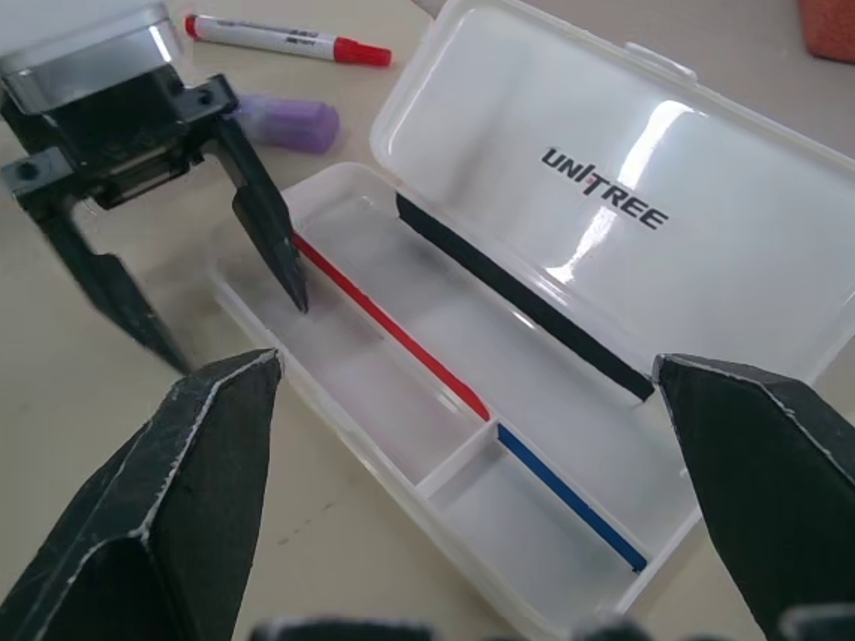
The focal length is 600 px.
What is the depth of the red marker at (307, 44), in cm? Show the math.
Actual span ≈ 12.7 cm
Edge pixels: (185, 25), (391, 57)
Span in pixels = sqrt((391 - 185)^2 + (57 - 25)^2) = 208 px
Distance from the camera = focal length * actual span / span in pixels = 600 * 12.7 / 208 = 36.6 cm
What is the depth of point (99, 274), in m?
0.190
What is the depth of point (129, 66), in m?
0.173
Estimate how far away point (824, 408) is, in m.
0.071
